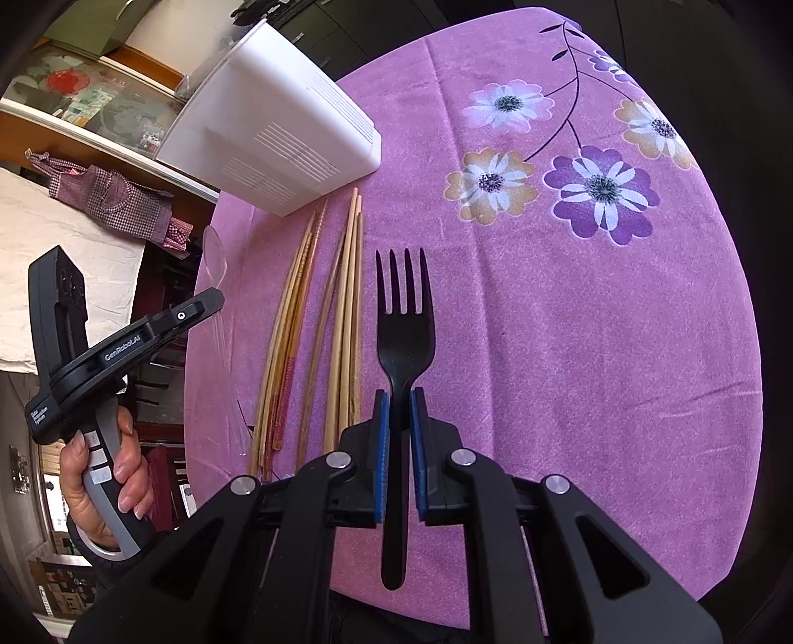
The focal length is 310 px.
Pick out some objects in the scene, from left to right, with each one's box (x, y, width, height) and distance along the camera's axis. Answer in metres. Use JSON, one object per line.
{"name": "white plastic container", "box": [156, 22, 225, 194], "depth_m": 0.171}
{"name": "wooden chopstick", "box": [248, 247, 53, 229], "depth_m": 0.241}
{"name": "wooden chopstick", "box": [260, 215, 55, 266], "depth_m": 0.245}
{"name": "wooden chopstick", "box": [273, 198, 55, 253], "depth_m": 0.249}
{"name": "wooden chopstick", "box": [295, 231, 50, 242], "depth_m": 0.220}
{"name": "wooden chopstick", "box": [324, 188, 34, 265], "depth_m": 0.197}
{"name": "wooden chopstick", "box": [350, 200, 13, 224], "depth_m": 0.192}

